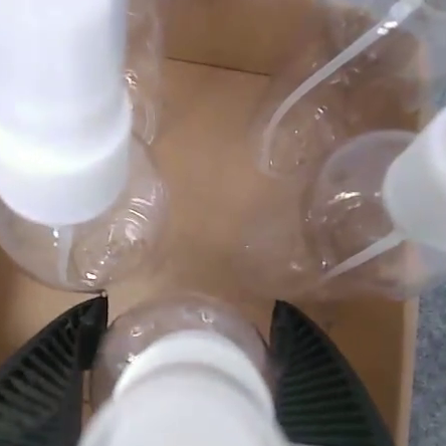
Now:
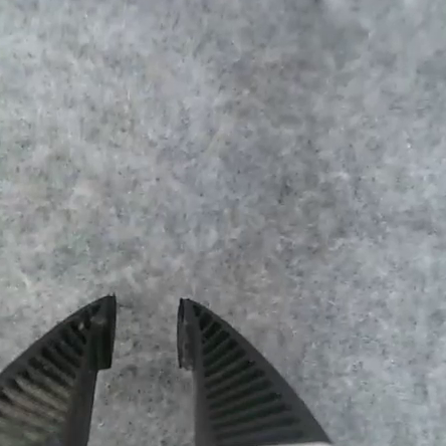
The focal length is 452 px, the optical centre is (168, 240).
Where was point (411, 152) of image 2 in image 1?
out of view
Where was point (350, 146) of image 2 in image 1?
out of view
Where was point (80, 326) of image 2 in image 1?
on the gripper
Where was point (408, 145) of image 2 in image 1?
out of view
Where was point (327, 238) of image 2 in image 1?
out of view
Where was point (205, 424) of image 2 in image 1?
on the gripper
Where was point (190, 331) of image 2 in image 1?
on the gripper
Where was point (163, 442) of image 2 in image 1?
out of view
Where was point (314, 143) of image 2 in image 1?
out of view
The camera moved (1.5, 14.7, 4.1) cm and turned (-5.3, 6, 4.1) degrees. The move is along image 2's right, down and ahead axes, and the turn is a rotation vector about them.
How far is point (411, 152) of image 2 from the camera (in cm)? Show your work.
Match in image 1: out of view, so can't triangulate
Depth: about 15.2 cm
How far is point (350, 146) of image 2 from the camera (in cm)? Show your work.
Match in image 1: out of view, so can't triangulate
Depth: about 14.9 cm
